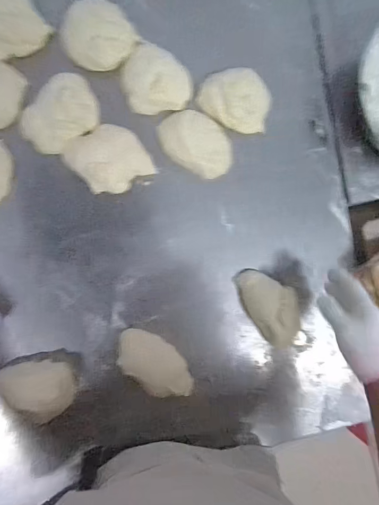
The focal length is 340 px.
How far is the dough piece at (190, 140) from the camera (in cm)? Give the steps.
Edge pixels: (162, 120), (230, 168)
Actual span ≈ 14.0 cm
Apparent span = sqrt((230 - 162)^2 + (168 - 120)^2) = 83 px
Depth = focal length * actual span / apparent span = 340 * 14.0 / 83 = 57.3 cm
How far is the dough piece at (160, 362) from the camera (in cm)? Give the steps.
Edge pixels: (120, 335), (191, 393)
Actual span ≈ 15.4 cm
Apparent span = sqrt((191 - 120)^2 + (393 - 335)^2) = 92 px
Depth = focal length * actual span / apparent span = 340 * 15.4 / 92 = 56.9 cm
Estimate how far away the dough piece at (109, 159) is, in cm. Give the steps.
Edge pixels: (79, 177), (140, 141)
Actual span ≈ 11.8 cm
Apparent span = sqrt((140 - 79)^2 + (177 - 141)^2) = 71 px
Depth = focal length * actual span / apparent span = 340 * 11.8 / 71 = 56.5 cm
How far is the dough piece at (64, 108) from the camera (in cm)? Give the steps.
Edge pixels: (30, 141), (88, 83)
Actual span ≈ 13.3 cm
Apparent span = sqrt((88 - 30)^2 + (141 - 83)^2) = 82 px
Depth = focal length * actual span / apparent span = 340 * 13.3 / 82 = 55.1 cm
